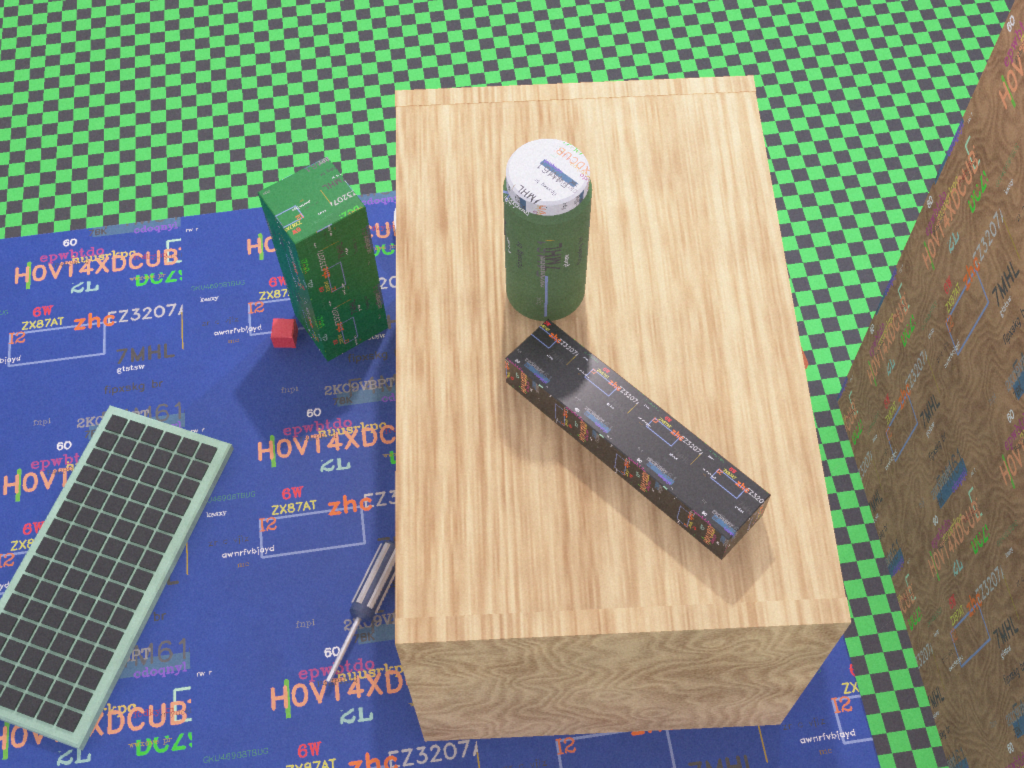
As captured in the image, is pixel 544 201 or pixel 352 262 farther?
pixel 352 262

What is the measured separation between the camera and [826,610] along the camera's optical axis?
2.785 feet

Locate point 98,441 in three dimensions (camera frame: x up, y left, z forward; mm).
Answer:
(-55, 392, 1205)

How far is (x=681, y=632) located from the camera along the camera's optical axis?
2.781ft

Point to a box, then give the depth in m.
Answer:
(636, 438), 0.872 m

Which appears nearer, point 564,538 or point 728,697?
point 564,538

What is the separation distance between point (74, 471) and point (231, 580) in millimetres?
188

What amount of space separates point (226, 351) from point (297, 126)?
109.7 centimetres

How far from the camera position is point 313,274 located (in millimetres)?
1135

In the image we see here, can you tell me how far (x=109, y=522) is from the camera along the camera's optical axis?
1.164 meters

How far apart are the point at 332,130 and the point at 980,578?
1343 mm

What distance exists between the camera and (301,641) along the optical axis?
112.6 cm

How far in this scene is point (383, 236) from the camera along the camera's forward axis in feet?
4.384

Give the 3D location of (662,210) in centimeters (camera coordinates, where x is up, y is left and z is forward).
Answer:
(13.8, -12.0, 101.0)

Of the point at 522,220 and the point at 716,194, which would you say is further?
the point at 716,194

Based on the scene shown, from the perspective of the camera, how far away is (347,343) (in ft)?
4.127

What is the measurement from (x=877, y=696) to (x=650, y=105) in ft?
3.440

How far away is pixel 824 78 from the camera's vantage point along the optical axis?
91.15 inches

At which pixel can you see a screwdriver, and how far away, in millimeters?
[370,594], 1122 millimeters
